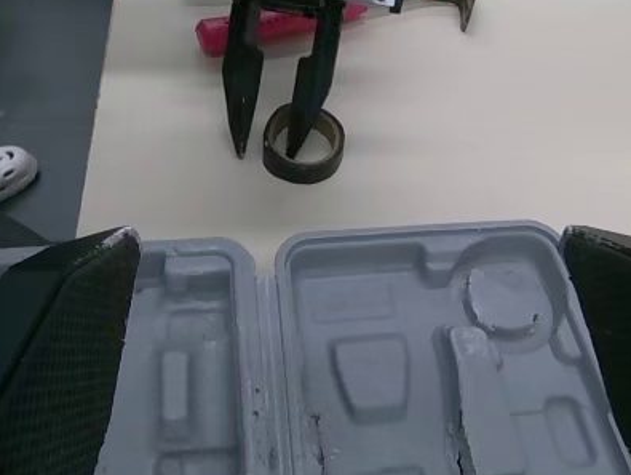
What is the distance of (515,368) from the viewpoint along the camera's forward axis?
0.770ft

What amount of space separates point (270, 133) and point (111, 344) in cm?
21.9

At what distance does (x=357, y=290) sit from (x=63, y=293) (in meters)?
0.187

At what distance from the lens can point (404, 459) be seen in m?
0.215

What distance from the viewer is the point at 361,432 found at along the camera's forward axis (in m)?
0.219

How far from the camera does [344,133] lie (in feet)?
1.016

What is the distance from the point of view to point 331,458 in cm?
21.4

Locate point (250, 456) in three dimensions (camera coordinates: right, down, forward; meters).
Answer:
(-0.021, 0.069, 0.202)

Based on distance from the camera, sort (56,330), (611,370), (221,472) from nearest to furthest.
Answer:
(56,330) < (611,370) < (221,472)

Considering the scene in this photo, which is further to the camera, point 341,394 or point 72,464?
point 341,394

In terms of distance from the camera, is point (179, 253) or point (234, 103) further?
point (234, 103)

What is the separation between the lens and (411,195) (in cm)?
28.9

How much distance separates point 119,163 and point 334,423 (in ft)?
0.513

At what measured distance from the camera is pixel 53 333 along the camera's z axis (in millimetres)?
68

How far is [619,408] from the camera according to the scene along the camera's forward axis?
89mm

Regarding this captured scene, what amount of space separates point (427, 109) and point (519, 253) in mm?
99

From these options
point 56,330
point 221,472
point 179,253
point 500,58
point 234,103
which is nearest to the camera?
point 56,330

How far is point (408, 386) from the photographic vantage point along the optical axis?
229mm

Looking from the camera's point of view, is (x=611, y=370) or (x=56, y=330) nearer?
(x=56, y=330)

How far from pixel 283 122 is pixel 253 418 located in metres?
0.152

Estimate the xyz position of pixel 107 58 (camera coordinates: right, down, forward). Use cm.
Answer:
(-11.4, -9.8, 33.4)

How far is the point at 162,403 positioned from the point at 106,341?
140mm

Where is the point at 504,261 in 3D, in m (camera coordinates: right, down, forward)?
(0.078, 0.010, 0.261)
